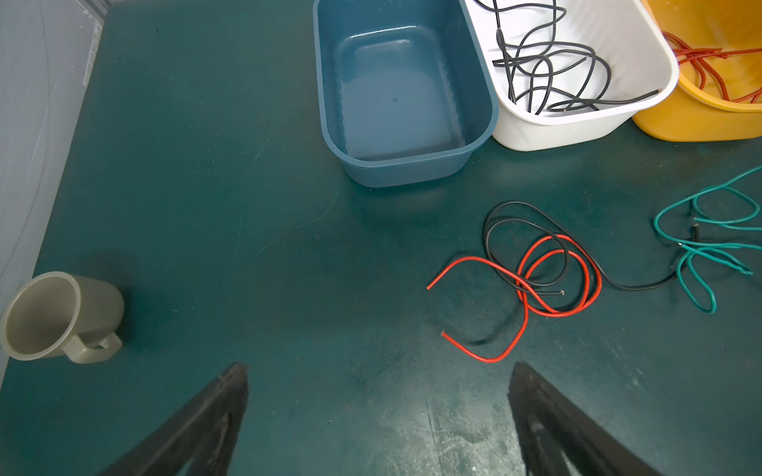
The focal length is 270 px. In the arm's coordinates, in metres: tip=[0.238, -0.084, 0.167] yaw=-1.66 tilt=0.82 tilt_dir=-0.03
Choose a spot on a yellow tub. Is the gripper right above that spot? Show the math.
Yellow tub: pixel (673, 126)
Spot straight below the gripper: (383, 353)
Error right in the picture ≈ 0.297 m
Error up in the picture ≈ 0.199 m
Picture right, in the arm's axes = (cos(yaw), sin(yaw)) = (cos(-1.66), sin(-1.66)) = (-0.089, -0.996)
Picture up, in the arm's axes = (-sin(yaw), cos(yaw)) = (0.996, -0.089)
Move = error right · picture right + error up · picture up = 0.297 · (-0.089, -0.996) + 0.199 · (0.996, -0.089) = (0.172, -0.314) m
Goal = tip + move = (0.238, -0.084) + (0.172, -0.314) = (0.410, -0.398) m
Length of the move = √(0.172² + (-0.314)²) = 0.358 m
Lined up (within 0.02 m)? 0.358 ≥ 0.02, so no
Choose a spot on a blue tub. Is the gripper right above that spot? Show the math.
Blue tub: pixel (408, 98)
Spot straight below the gripper: (383, 353)
Error right in the picture ≈ 0.035 m
Error up in the picture ≈ 0.270 m
Picture right, in the arm's axes = (cos(yaw), sin(yaw)) = (cos(-1.66), sin(-1.66)) = (-0.089, -0.996)
Picture up, in the arm's axes = (-sin(yaw), cos(yaw)) = (0.996, -0.089)
Move = error right · picture right + error up · picture up = 0.035 · (-0.089, -0.996) + 0.270 · (0.996, -0.089) = (0.266, -0.059) m
Goal = tip + move = (0.238, -0.084) + (0.266, -0.059) = (0.504, -0.143) m
Length of the move = √(0.266² + (-0.059)²) = 0.272 m
Lined up (within 0.02 m)? 0.272 ≥ 0.02, so no
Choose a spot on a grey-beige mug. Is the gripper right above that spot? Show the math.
Grey-beige mug: pixel (62, 316)
Spot straight below the gripper: (383, 353)
Error right in the picture ≈ -0.308 m
Error up in the picture ≈ 0.032 m
Picture right, in the arm's axes = (cos(yaw), sin(yaw)) = (cos(-1.66), sin(-1.66)) = (-0.089, -0.996)
Picture up, in the arm's axes = (-sin(yaw), cos(yaw)) = (0.996, -0.089)
Move = error right · picture right + error up · picture up = -0.308 · (-0.089, -0.996) + 0.032 · (0.996, -0.089) = (0.059, 0.304) m
Goal = tip + move = (0.238, -0.084) + (0.059, 0.304) = (0.297, 0.220) m
Length of the move = √(0.059² + 0.304²) = 0.310 m
Lined up (within 0.02 m)? 0.310 ≥ 0.02, so no
